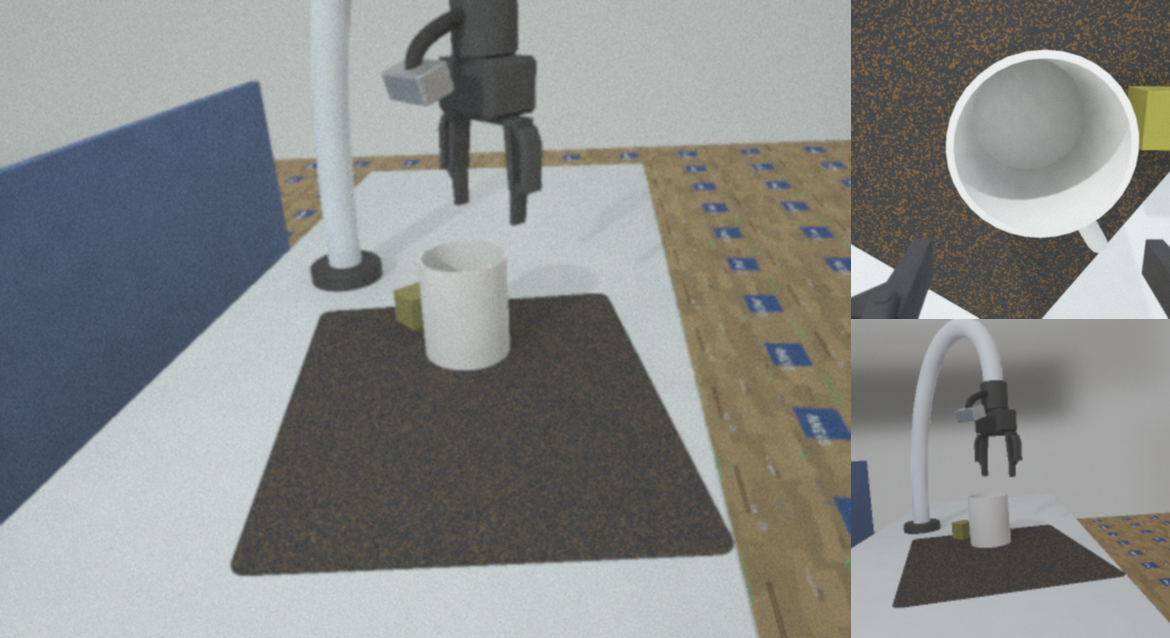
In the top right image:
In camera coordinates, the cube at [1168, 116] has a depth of 21.0 centimetres.
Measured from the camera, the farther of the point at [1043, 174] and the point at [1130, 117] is the point at [1043, 174].
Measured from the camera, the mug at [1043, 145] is 24.6 centimetres away.
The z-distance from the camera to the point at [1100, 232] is 17.7 centimetres.
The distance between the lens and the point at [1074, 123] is 24.2 centimetres.
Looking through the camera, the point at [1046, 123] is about 24.2 centimetres away.
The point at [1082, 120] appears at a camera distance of 24.2 centimetres.
